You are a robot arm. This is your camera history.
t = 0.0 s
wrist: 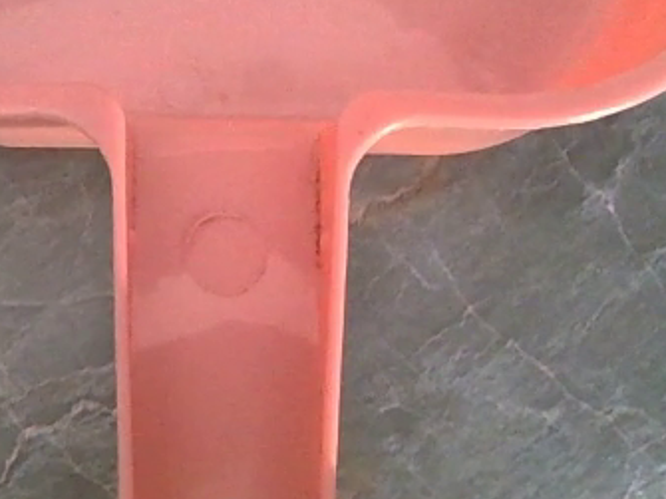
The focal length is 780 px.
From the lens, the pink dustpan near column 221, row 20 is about 12.1 cm away.
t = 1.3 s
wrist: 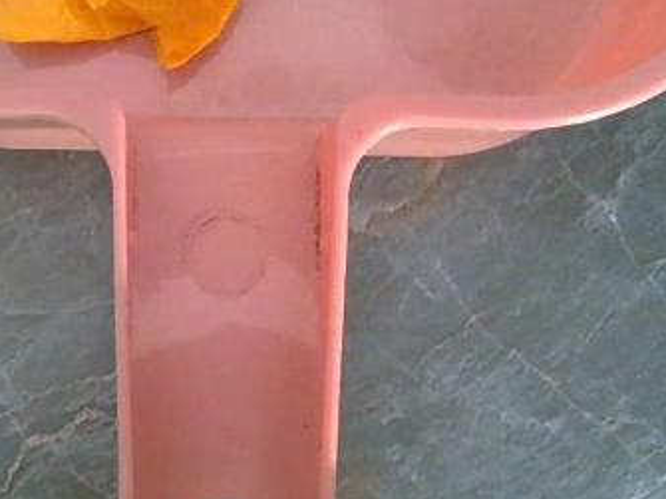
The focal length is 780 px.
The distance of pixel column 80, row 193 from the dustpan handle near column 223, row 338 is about 4.5 cm.
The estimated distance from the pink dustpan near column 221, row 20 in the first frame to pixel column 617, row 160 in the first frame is 6.6 cm.
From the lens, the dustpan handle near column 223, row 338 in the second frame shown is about 8.7 cm away.
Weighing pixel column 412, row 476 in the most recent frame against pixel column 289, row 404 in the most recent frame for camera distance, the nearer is pixel column 289, row 404 in the most recent frame.
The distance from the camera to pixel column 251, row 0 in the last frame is 12.3 cm.
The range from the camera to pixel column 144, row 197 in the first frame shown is 8.6 cm.
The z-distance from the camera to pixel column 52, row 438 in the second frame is 11.4 cm.
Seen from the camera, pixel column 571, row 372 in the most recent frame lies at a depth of 12.9 cm.
